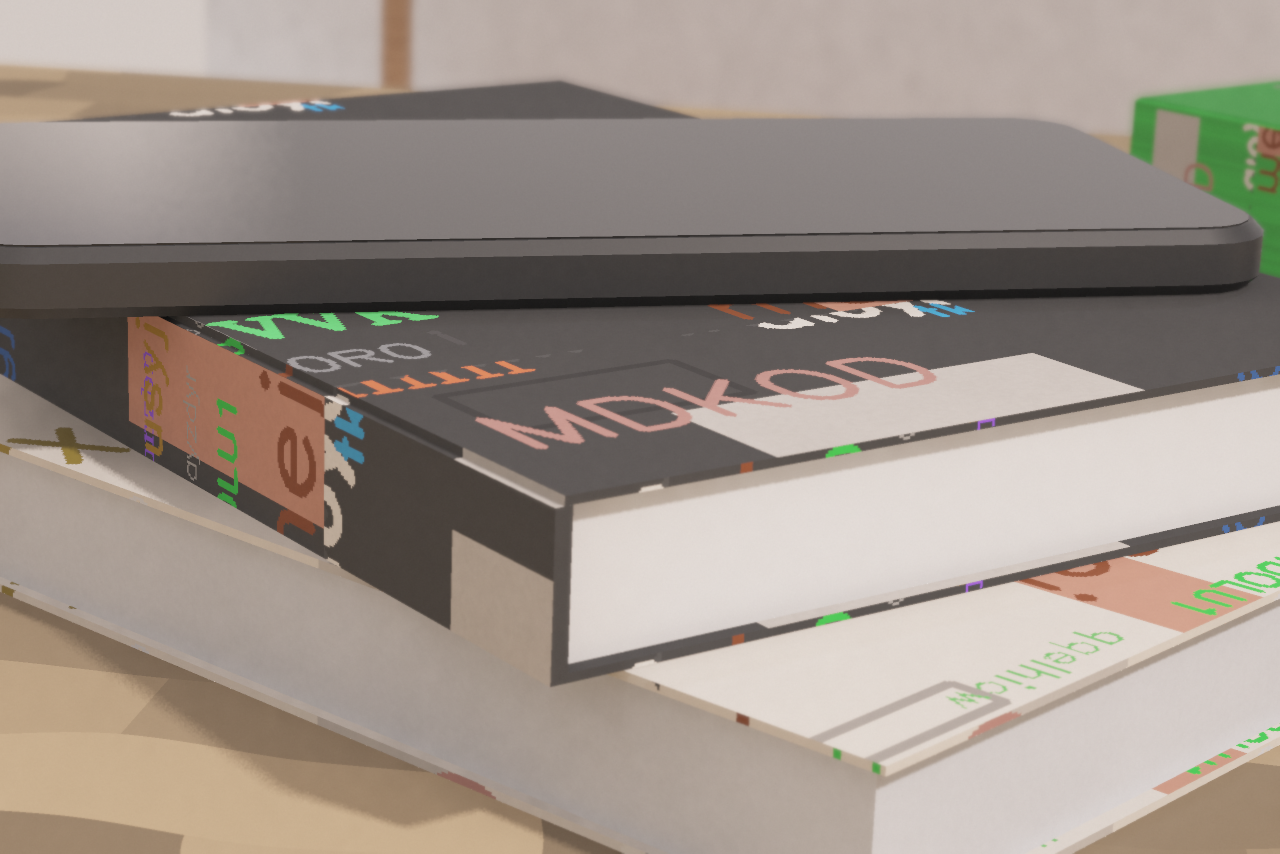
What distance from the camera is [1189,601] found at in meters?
0.29

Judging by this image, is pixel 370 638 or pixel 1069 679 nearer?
pixel 1069 679

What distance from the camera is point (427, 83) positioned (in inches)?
205.54

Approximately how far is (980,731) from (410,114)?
208 millimetres

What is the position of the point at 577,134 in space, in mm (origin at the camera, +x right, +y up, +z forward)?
(-8, 40, 387)

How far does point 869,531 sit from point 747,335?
40mm

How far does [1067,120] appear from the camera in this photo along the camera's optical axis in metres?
4.26

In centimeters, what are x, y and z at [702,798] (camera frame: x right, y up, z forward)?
(0.6, -3.5, 26.8)

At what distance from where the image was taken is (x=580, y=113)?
0.45m

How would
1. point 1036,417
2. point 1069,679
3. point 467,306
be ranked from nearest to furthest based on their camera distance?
point 1069,679 < point 1036,417 < point 467,306

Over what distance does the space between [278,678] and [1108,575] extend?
89 mm

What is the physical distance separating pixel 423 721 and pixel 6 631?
60mm

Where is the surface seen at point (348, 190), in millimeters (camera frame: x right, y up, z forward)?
(-35, 29, 346)

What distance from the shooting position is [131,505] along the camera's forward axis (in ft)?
1.05

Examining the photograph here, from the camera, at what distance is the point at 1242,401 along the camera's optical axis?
315 mm

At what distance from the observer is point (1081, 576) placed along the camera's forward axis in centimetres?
30.1

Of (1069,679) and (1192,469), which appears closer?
(1069,679)

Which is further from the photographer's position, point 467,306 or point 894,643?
point 467,306

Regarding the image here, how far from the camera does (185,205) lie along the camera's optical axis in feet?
1.10

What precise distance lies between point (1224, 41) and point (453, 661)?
3.90 meters

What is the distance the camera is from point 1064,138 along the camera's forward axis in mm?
397

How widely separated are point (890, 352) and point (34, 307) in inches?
3.69

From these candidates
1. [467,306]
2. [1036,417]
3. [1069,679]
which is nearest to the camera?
[1069,679]
